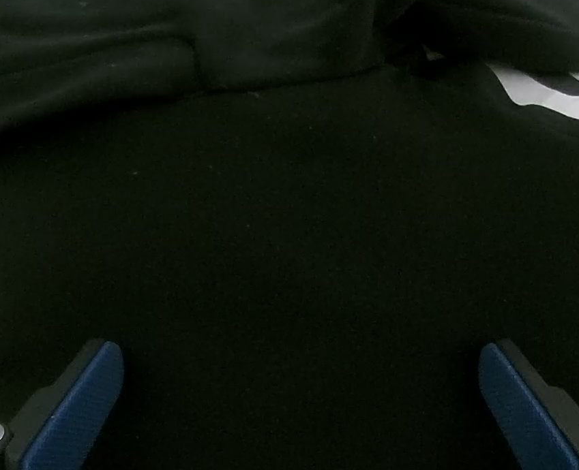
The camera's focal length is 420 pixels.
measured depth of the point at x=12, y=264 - 11 cm.
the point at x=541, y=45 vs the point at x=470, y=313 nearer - The point at x=470, y=313.
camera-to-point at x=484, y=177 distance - 12 cm.
